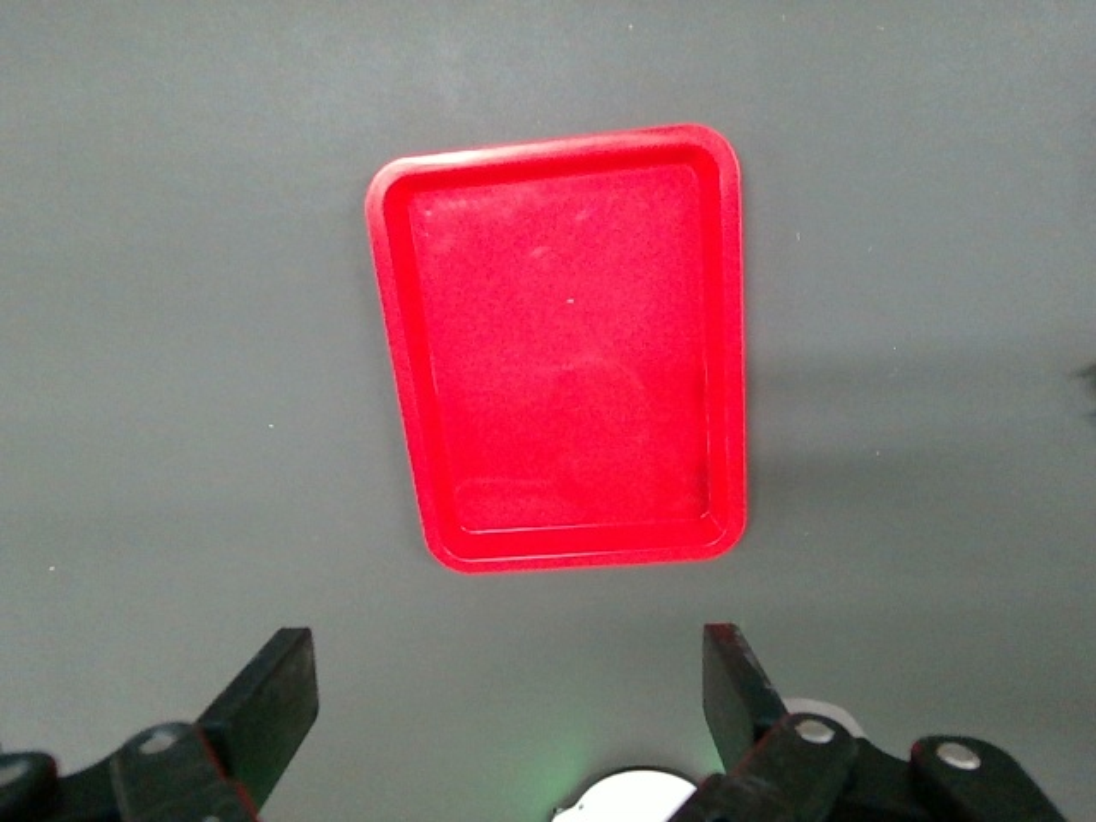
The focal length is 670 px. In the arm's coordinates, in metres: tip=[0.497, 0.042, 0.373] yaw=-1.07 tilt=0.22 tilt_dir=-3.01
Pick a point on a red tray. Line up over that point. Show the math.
Red tray: at (565, 343)
Going straight down, the gripper lands at: (577, 360)
Offset right in the image ≈ -0.008 m
Offset up in the image ≈ 0.014 m
Image right, in the arm's axes = (cos(yaw), sin(yaw)) = (cos(-1.07), sin(-1.07)) = (0.480, -0.877)
Image up, in the arm's axes = (-sin(yaw), cos(yaw)) = (0.877, 0.480)
Move = offset right * image right + offset up * image up = -0.008 * (0.480, -0.877) + 0.014 * (0.877, 0.480) = (0.008, 0.014) m
New position = tip + move = (0.497, 0.042) + (0.008, 0.014) = (0.505, 0.056) m
Distance to move = sqrt(0.008^2 + 0.014^2) = 0.016 m
Lined up already (within 0.02 m)? 0.016 < 0.02, so yes
